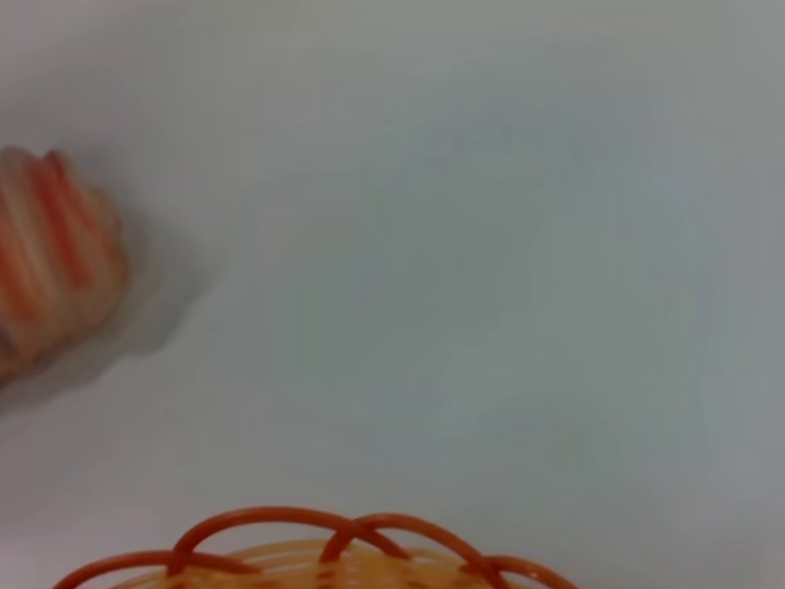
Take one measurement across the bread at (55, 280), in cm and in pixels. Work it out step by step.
Real size ≈ 6.1 cm
Opposite edges: (55, 152), (55, 355)
Size in pixels = 355 − 152 = 203 px
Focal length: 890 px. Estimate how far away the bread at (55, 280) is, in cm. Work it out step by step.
Distance = focal length × real size / size in pixels = 890 × 6.1 / 203 = 26.7 cm
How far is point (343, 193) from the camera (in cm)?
28.6
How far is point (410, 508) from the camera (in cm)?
23.7
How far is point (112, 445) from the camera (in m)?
0.256
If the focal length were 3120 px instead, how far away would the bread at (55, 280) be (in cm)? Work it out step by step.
Distance = focal length × real size / size in pixels = 3120 × 6.1 / 203 = 93.8 cm
